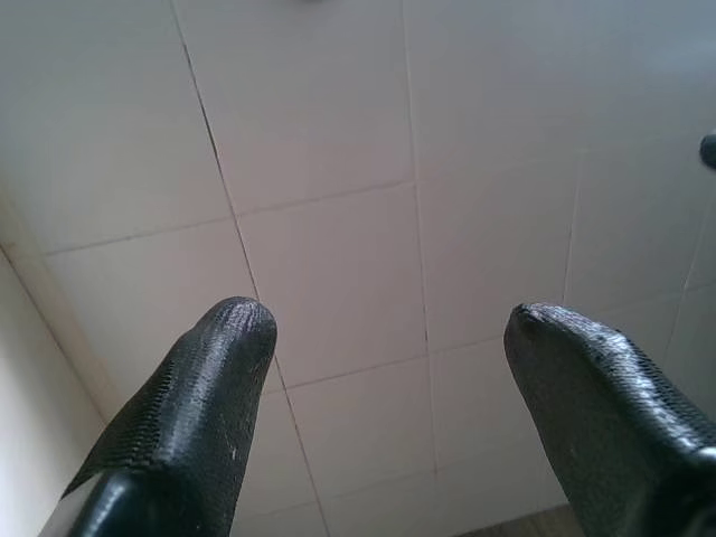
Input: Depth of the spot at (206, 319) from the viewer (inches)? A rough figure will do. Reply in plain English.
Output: From where the picture was taken, the spot at (206, 319) is about 3 in away.
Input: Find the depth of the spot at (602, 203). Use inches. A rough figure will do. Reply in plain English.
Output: The spot at (602, 203) lies at roughly 20 in from the camera.
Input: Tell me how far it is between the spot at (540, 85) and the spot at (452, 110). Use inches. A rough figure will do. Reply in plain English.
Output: The vector from the spot at (540, 85) to the spot at (452, 110) has a length of 4 in.
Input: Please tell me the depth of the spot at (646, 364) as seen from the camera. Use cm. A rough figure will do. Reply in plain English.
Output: Along the camera's viewing axis, the spot at (646, 364) is 7 cm out.
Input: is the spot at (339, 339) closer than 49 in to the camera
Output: Yes
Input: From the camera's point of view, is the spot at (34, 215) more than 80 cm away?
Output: No
